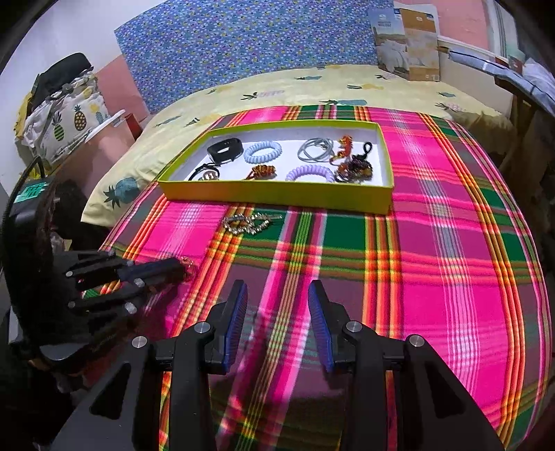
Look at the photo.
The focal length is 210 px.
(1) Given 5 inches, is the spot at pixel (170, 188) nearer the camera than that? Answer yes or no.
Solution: no
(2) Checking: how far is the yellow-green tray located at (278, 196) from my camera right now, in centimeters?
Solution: 20.8 centimeters
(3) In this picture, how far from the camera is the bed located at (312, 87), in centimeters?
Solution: 81.9 centimeters
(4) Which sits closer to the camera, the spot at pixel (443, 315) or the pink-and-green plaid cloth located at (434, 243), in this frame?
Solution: the spot at pixel (443, 315)
